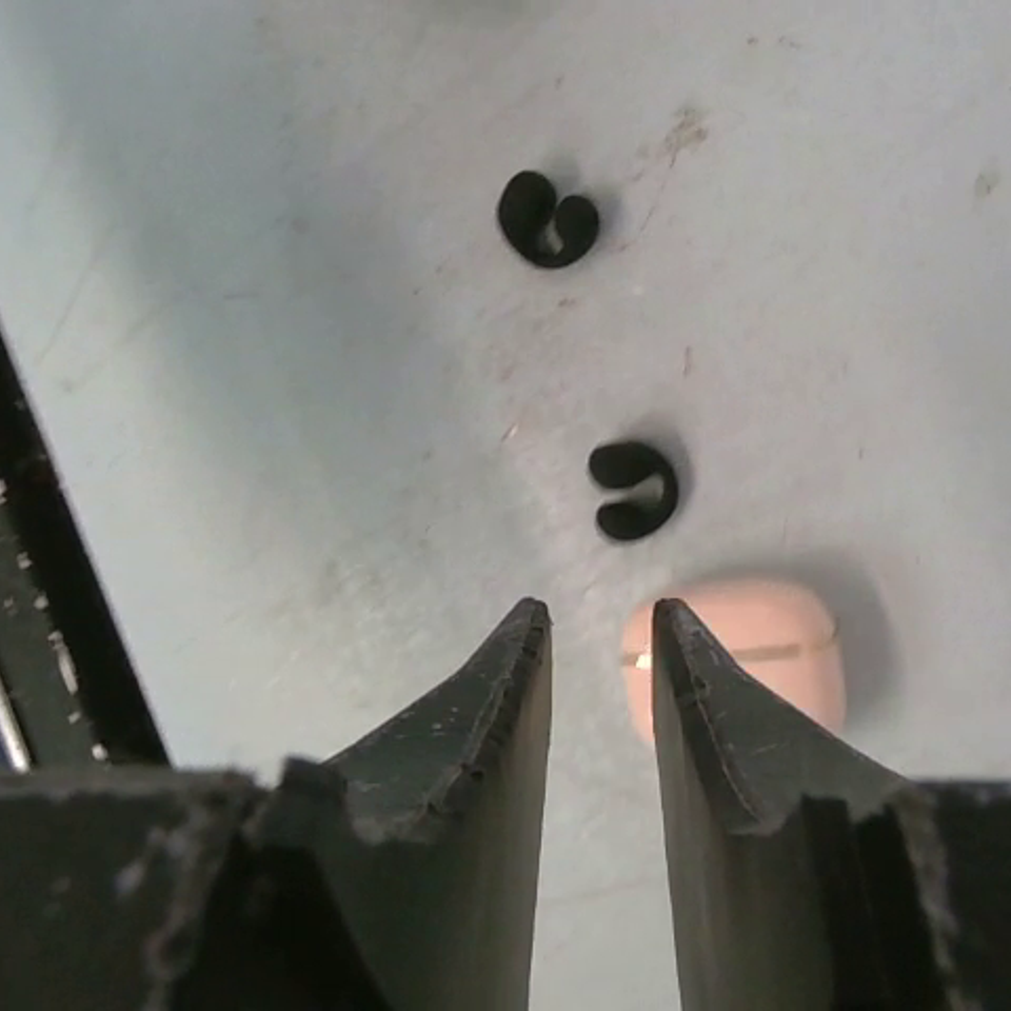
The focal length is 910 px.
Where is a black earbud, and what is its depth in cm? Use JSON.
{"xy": [529, 211], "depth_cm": 23.2}
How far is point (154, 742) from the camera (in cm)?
34.3
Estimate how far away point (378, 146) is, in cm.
26.0
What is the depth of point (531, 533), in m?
0.254
